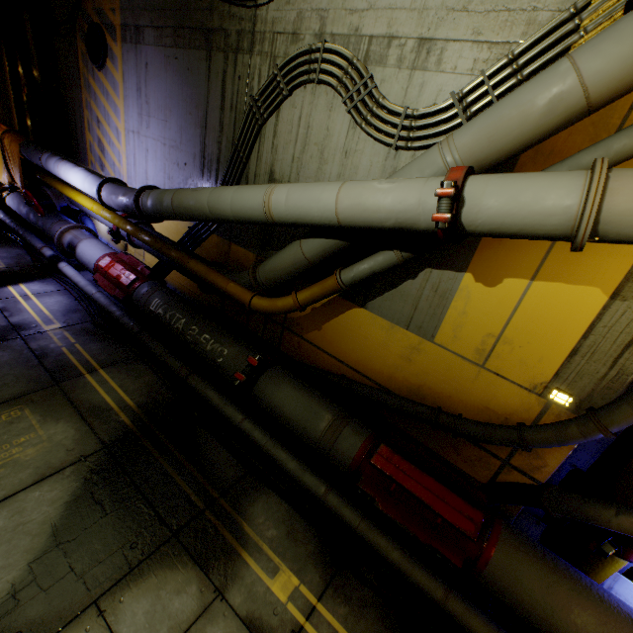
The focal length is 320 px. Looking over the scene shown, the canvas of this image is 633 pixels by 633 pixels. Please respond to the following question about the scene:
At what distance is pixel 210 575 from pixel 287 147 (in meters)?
5.45

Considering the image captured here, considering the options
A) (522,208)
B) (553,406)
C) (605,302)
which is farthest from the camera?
(553,406)

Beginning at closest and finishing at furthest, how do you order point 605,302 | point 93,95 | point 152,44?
point 605,302 → point 152,44 → point 93,95

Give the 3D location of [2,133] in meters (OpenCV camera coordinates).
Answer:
(-8.49, -4.96, 8.55)

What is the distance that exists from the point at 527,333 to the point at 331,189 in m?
2.72

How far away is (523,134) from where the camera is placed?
2.65 m

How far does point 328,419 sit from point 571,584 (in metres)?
2.86

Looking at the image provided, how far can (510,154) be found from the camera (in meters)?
2.81

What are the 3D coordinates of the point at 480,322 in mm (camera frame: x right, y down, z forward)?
(1997, 78, 3861)

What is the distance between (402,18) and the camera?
354 cm

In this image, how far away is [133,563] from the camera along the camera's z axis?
3.06 m

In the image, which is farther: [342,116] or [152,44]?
[152,44]

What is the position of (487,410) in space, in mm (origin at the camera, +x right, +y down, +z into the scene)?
(2196, 1216, 4074)

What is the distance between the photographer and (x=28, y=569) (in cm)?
286

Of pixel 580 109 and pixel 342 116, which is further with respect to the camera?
pixel 342 116

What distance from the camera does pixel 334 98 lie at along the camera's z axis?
4.22 metres

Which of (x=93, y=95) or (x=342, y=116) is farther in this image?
(x=93, y=95)

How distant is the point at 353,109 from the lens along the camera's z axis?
4035 mm

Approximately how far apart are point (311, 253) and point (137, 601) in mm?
3952

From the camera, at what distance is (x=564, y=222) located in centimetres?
224

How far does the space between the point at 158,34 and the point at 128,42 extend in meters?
1.13

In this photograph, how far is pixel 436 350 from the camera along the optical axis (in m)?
4.27

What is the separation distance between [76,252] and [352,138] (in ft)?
23.1
